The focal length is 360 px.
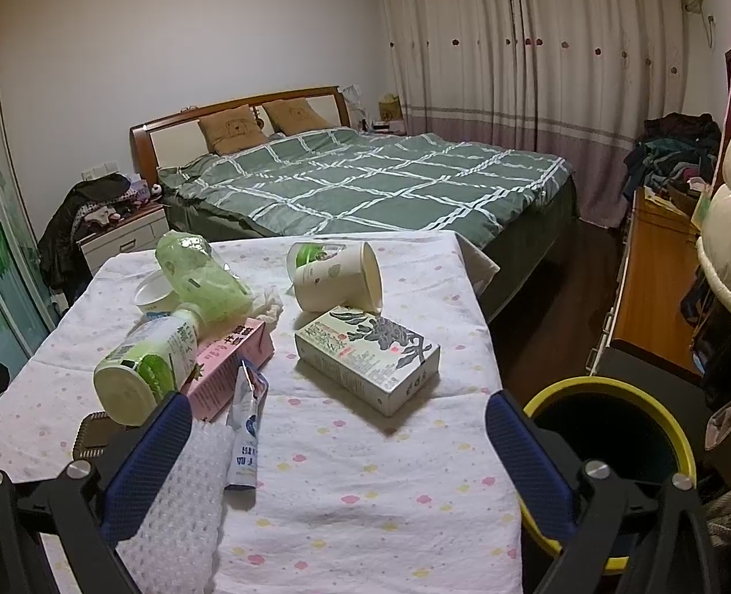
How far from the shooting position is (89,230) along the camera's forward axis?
1.536 metres

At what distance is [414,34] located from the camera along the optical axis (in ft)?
8.882

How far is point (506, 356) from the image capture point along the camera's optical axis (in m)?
1.416

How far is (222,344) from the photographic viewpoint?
1.017 ft

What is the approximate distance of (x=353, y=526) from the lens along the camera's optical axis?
0.199 meters

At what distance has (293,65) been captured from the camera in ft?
8.221

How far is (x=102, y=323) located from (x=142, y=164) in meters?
2.068

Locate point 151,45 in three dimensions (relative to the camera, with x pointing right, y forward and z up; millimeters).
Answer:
(-1433, 1648, 1758)

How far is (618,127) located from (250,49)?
2.939 meters

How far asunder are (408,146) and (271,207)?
46.21 inches

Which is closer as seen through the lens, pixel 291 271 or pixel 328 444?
pixel 328 444

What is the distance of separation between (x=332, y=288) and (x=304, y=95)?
9.534 ft

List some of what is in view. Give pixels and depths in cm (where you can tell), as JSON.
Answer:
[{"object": "pink carton", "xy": [226, 365], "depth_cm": 29.0}, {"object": "white foam net sleeve", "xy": [180, 523]}]

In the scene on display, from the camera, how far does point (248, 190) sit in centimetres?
152.1

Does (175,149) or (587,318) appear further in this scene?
(175,149)

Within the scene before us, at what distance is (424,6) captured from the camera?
2.471 meters

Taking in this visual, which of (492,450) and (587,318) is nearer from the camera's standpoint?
(492,450)

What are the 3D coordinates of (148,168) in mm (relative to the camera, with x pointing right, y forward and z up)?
(-1440, 1936, 874)
